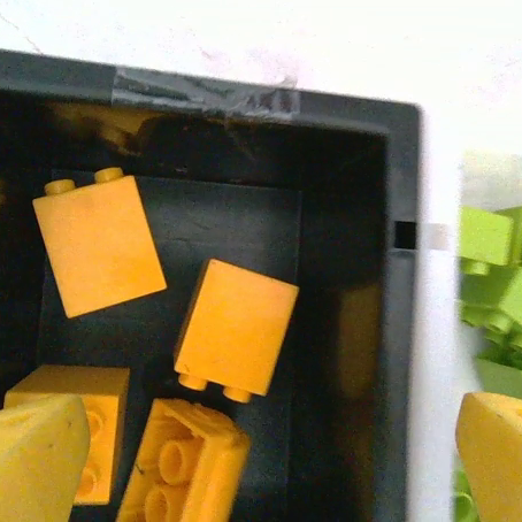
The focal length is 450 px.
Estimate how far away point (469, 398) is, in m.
0.088
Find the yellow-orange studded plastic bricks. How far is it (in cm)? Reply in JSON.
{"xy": [99, 247], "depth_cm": 13.9}
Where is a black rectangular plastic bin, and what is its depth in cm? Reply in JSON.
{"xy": [404, 316], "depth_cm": 11.3}
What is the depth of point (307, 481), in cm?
15.6
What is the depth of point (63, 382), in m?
0.144
